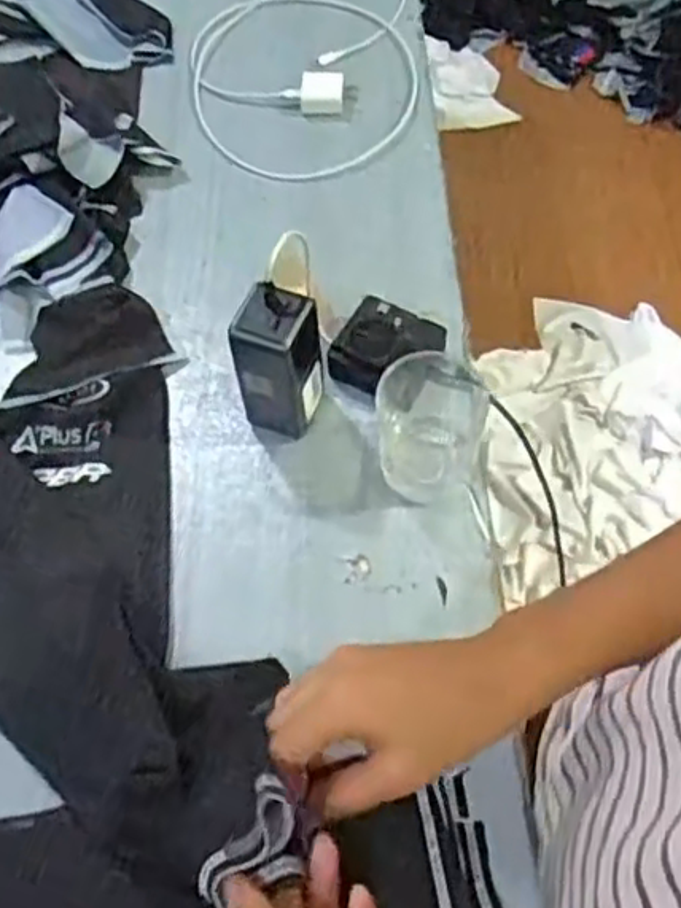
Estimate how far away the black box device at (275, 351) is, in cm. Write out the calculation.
Edge pixels: (269, 280), (288, 439)
Actual span ~ 12.2 cm
Apparent span = sqrt((288 - 269)**2 + (439 - 280)**2) = 160 px
Focal length ~ 930 px
Depth = focal length * actual span / apparent span = 930 * 12.2 / 160 = 70.9 cm
